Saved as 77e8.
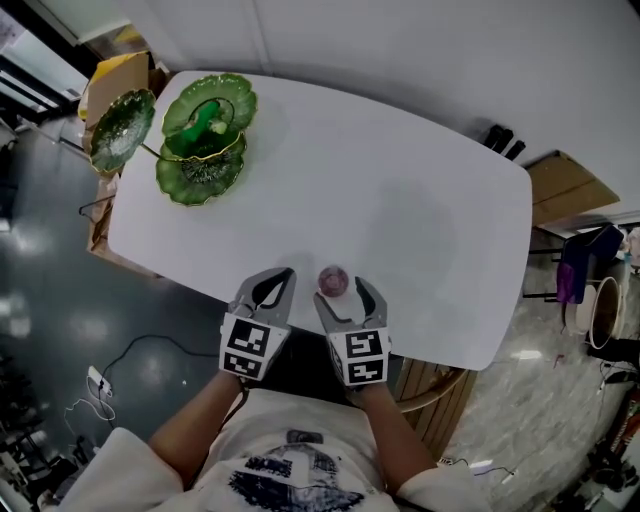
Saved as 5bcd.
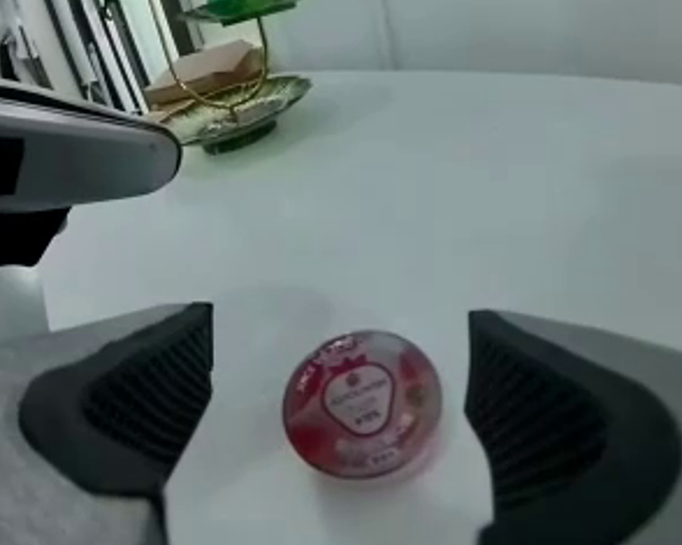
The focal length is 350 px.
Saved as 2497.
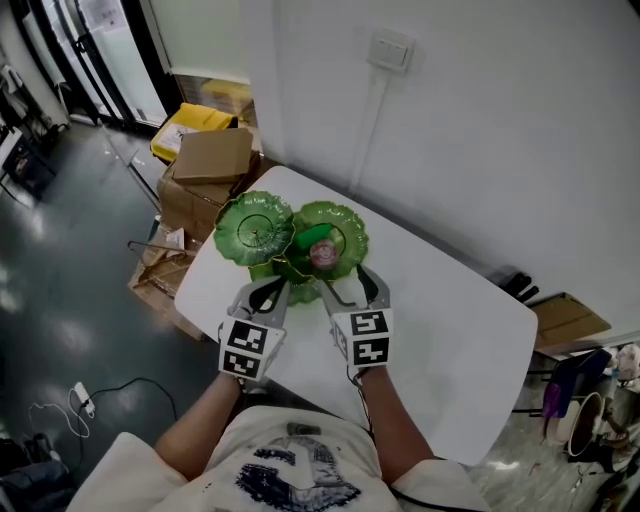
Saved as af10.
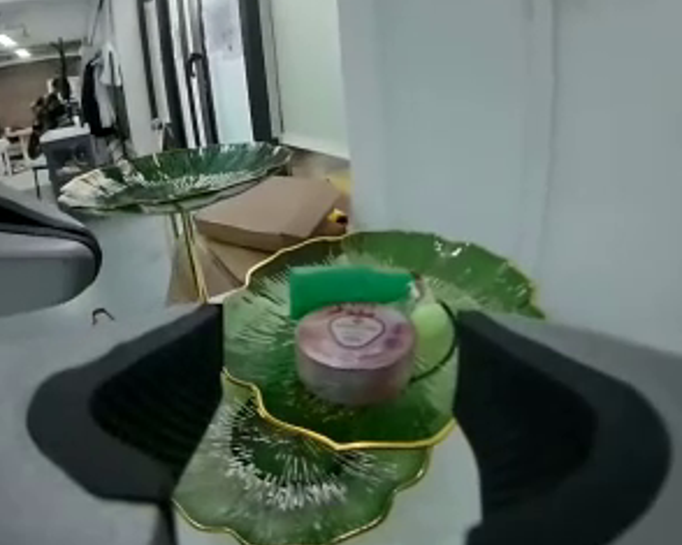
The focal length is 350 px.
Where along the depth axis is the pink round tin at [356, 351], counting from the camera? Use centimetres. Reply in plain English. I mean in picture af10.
Measured from the camera, the pink round tin at [356, 351] is 18.8 cm away.

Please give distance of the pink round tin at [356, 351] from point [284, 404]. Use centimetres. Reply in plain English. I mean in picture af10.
The distance of the pink round tin at [356, 351] from point [284, 404] is about 4.4 cm.

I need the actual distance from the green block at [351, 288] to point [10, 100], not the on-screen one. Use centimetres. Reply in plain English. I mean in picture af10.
The vector from the green block at [351, 288] to point [10, 100] has a length of 535.7 cm.

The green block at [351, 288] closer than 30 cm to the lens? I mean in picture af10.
yes

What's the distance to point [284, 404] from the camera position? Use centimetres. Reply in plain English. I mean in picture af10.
From the lens, point [284, 404] is about 17.9 cm away.

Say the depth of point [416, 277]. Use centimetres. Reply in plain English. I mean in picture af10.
Point [416, 277] sits 28.9 cm from the camera.

